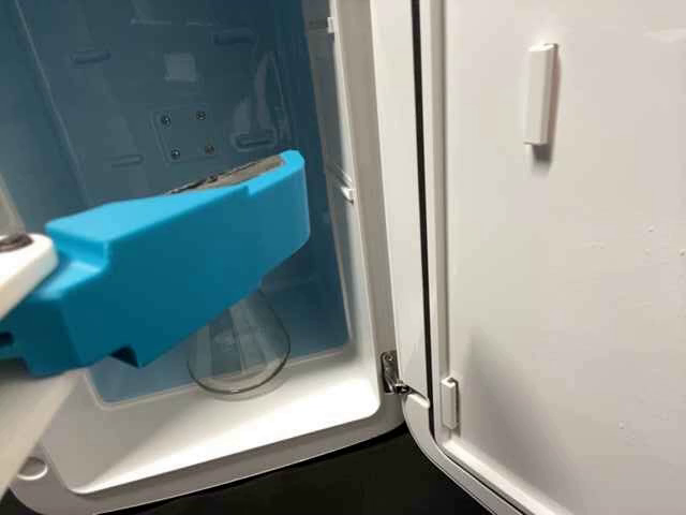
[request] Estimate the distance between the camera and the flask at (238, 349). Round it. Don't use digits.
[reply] Thirty-nine centimetres
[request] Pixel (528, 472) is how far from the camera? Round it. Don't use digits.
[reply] Twenty-five centimetres
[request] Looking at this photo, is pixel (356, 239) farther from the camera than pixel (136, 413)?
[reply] No
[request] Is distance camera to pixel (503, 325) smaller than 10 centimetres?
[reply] No
